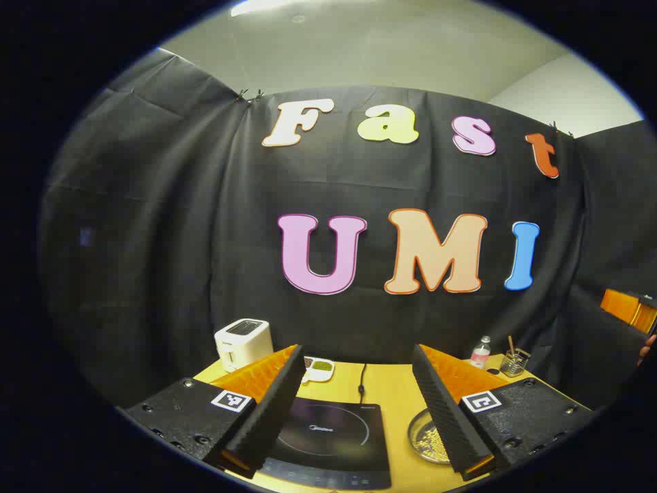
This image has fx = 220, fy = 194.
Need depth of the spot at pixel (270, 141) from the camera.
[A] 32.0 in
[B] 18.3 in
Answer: [A] 32.0 in
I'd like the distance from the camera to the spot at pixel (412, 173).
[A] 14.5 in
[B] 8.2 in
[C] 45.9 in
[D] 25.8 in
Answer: [D] 25.8 in
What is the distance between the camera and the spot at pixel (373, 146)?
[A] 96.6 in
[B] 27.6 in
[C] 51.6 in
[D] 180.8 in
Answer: [B] 27.6 in
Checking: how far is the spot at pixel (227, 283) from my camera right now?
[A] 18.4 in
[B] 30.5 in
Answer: [B] 30.5 in
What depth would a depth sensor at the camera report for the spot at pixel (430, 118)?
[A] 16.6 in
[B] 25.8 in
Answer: [B] 25.8 in
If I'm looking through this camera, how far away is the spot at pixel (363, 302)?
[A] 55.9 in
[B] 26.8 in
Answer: [B] 26.8 in
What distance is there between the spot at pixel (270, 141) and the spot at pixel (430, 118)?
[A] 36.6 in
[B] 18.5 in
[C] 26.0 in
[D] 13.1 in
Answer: [C] 26.0 in
